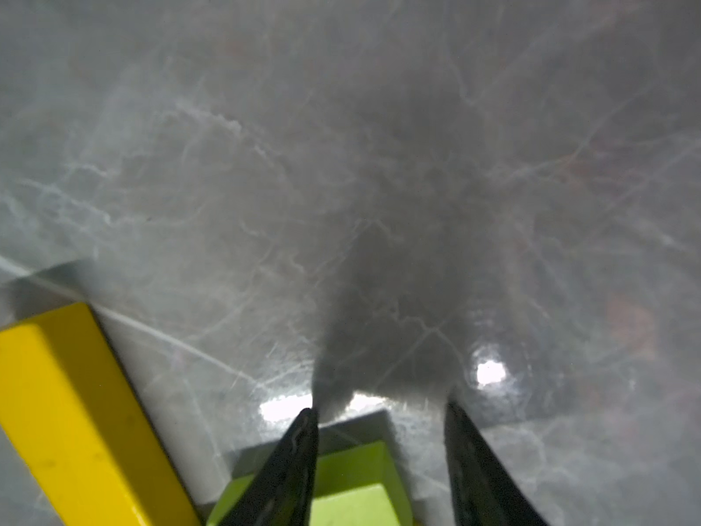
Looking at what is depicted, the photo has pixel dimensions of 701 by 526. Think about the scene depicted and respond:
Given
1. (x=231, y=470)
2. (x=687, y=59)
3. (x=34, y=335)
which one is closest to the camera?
(x=687, y=59)

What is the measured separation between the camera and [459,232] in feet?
0.264

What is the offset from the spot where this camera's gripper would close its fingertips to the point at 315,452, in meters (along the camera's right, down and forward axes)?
(-0.018, 0.008, 0.001)

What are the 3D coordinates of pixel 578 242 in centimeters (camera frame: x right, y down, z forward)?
(6.2, -0.5, 7.7)

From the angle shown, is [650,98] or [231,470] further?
[231,470]

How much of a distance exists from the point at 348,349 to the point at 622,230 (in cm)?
8.3

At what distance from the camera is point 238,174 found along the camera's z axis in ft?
0.277

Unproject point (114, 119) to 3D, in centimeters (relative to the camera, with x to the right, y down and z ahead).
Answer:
(-6.5, -3.7, 8.5)

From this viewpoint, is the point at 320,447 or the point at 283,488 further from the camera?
the point at 320,447

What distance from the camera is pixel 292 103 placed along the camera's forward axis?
78 millimetres

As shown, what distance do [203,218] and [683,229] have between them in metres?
0.132

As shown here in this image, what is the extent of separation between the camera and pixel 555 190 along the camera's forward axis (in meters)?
0.075

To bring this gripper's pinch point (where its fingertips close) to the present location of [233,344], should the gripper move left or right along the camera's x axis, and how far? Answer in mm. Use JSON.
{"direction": "left", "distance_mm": 44}

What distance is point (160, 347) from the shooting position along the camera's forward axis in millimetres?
101

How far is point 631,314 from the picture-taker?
3.13 inches

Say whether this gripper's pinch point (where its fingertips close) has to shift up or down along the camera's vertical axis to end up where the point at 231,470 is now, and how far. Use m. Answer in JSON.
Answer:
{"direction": "down", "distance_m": 0.021}

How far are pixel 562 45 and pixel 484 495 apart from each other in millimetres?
97

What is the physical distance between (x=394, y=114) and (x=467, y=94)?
0.019m

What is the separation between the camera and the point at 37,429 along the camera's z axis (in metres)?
0.095

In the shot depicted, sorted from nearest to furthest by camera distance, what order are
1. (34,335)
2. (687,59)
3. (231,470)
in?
1. (687,59)
2. (34,335)
3. (231,470)

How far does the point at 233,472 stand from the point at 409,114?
4.96 inches

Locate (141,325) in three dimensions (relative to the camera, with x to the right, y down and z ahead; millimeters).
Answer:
(-67, 19, 100)

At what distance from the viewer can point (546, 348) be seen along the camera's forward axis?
0.279ft

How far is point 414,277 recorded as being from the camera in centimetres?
8.5

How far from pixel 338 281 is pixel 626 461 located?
0.107m

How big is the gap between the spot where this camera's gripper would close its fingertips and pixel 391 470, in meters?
0.016
